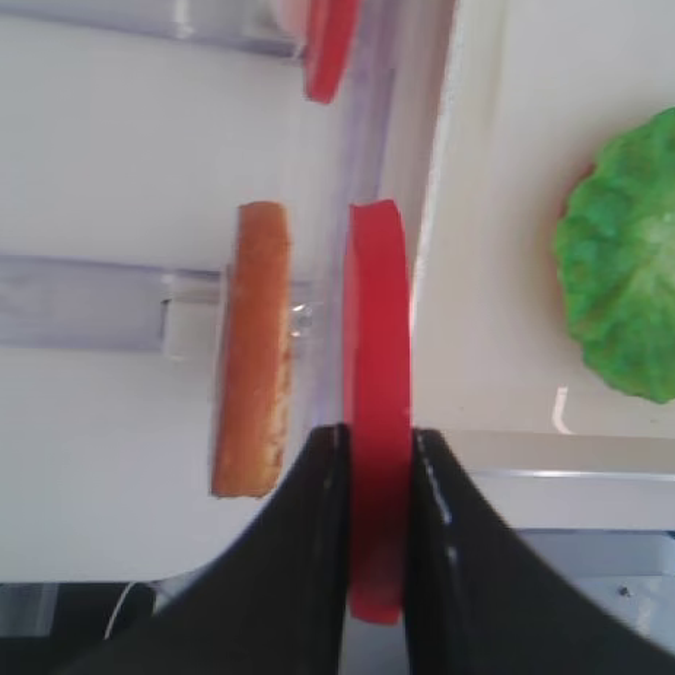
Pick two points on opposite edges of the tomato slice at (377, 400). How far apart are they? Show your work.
True size ≈ 6.5 cm
Opposite edges: (375, 202), (380, 623)
Size in the image = √((380 − 375)² + (623 − 202)²) = 421 px
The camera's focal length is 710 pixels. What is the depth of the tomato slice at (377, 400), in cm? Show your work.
Distance from the camera = focal length × true size / size in the image = 710 × 6.5 / 421 = 11.0 cm
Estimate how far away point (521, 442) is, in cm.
31.5
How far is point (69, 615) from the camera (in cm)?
29.9
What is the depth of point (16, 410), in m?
0.272
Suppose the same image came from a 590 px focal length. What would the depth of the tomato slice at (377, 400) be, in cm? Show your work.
Distance from the camera = focal length × true size / size in the image = 590 × 6.5 / 421 = 9.1 cm
